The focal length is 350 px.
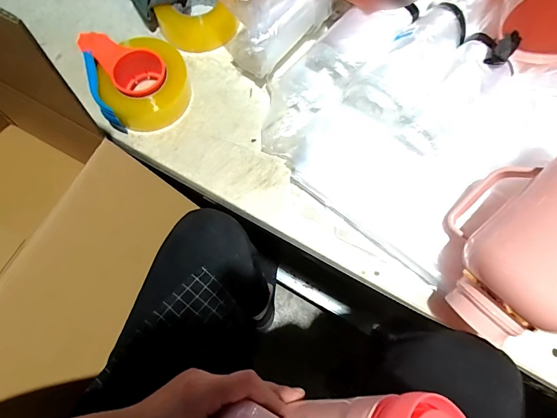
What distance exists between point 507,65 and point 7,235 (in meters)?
1.041

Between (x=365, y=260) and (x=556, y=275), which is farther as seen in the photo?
(x=365, y=260)

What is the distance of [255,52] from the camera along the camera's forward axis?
1.642 feet

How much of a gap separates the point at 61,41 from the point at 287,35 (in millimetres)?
371

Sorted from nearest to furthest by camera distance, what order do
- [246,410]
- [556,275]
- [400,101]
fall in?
[246,410] → [556,275] → [400,101]

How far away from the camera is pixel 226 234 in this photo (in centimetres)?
43.8

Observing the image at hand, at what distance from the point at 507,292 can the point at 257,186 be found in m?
0.311

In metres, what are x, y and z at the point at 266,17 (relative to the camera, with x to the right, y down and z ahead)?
(-0.018, -0.272, 0.498)

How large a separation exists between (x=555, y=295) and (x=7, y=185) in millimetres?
970

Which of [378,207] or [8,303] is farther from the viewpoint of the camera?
[378,207]

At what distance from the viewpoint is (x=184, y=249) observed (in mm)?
444

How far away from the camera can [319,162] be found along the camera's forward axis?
1.671 feet

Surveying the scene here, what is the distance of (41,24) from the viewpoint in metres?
0.551

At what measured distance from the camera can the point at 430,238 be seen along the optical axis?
48.3 cm

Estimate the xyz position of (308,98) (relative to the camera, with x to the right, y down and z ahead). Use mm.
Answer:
(43, -162, 520)

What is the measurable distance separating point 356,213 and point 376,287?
0.102m

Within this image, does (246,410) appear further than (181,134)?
No

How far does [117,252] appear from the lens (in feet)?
1.668

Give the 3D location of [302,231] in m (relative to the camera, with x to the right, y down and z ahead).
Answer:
(0.031, 0.030, 0.478)

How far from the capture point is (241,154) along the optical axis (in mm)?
514

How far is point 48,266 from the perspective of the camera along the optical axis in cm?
42.2

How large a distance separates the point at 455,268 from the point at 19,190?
0.889 meters

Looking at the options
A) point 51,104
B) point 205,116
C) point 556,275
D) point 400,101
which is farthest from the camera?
point 51,104
